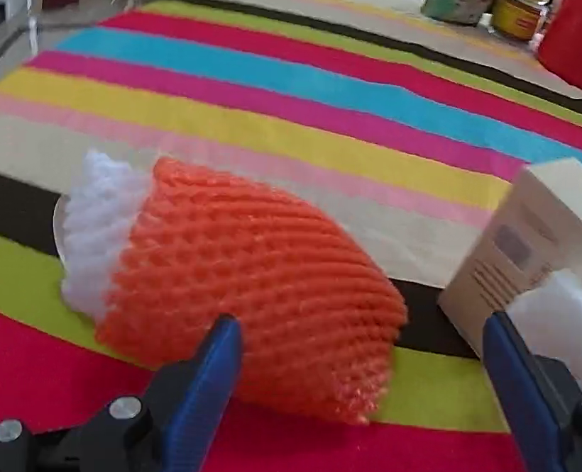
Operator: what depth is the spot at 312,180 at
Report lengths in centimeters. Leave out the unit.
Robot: 28.9
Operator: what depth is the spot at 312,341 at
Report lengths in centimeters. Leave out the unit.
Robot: 16.0
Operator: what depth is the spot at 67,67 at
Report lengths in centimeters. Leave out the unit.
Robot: 34.7
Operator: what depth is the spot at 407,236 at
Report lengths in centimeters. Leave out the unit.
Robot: 26.7
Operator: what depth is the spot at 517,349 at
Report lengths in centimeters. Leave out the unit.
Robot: 9.4
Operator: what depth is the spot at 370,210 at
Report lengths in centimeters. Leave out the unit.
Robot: 27.8
